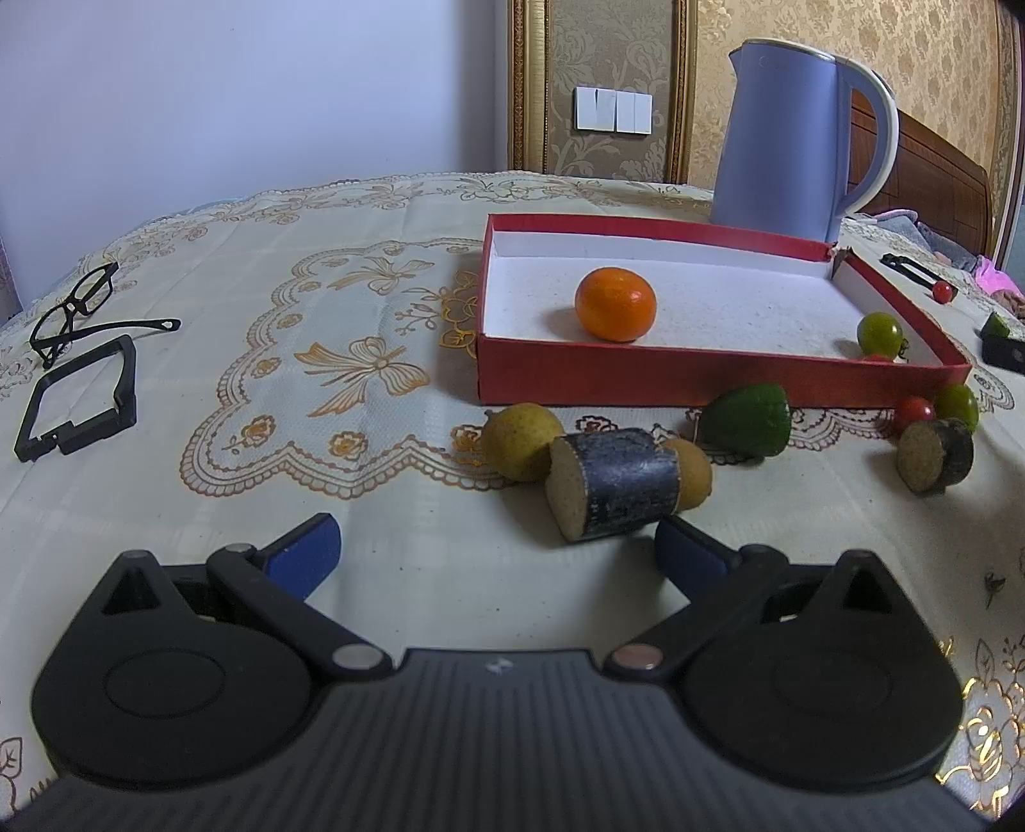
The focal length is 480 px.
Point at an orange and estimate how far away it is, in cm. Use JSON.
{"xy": [614, 301], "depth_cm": 23.5}
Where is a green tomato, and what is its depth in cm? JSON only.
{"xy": [881, 336], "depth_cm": 22.6}
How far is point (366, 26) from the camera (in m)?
0.667
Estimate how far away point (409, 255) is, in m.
0.354
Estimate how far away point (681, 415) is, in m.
0.205
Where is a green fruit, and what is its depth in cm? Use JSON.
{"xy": [749, 420], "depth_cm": 17.2}
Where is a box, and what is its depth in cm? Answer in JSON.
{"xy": [753, 307], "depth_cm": 29.3}
